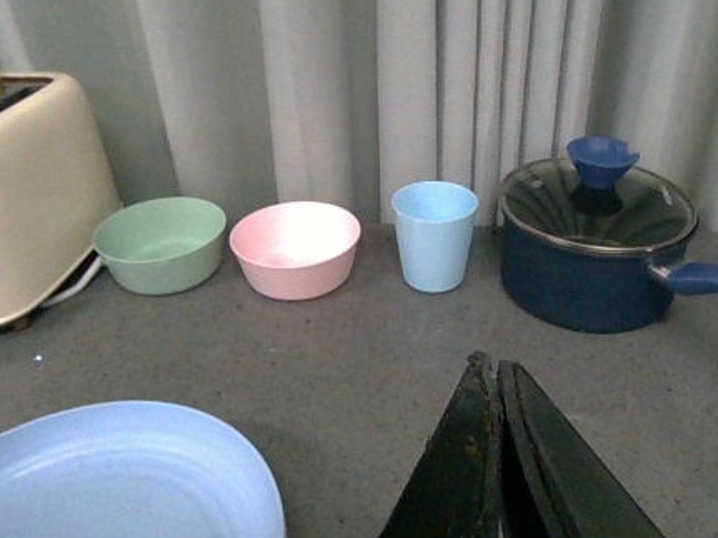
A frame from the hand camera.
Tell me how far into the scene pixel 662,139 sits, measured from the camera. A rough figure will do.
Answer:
Looks like 63 cm.
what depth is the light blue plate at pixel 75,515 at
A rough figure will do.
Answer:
Somewhere near 41 cm.
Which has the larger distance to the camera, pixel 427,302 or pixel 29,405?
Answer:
pixel 427,302
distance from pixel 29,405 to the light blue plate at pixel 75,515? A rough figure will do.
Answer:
That's roughly 14 cm.
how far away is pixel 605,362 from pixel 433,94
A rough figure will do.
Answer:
It comes to 29 cm.
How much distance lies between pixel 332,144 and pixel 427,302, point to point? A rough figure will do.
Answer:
Approximately 20 cm.
